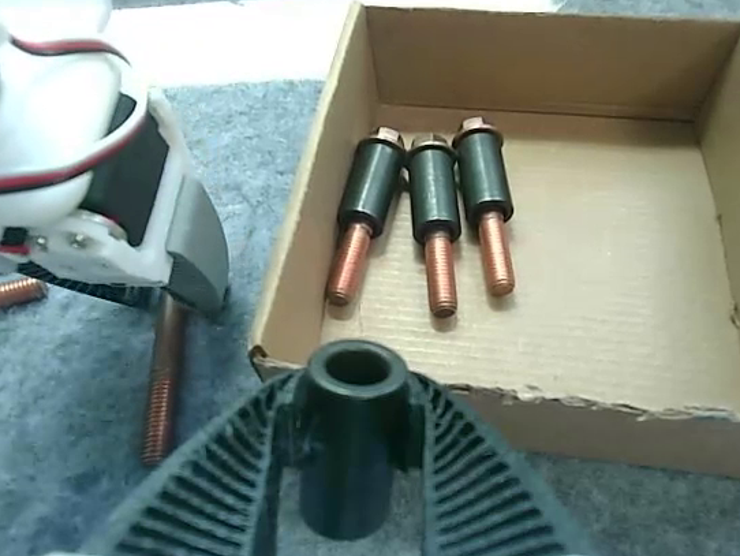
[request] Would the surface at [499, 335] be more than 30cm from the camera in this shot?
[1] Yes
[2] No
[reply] 2
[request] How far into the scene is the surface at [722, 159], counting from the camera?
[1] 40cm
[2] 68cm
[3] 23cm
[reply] 3
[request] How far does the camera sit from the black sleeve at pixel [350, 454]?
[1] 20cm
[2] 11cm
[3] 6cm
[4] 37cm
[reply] 2
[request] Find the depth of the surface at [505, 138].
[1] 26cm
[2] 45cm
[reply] 1
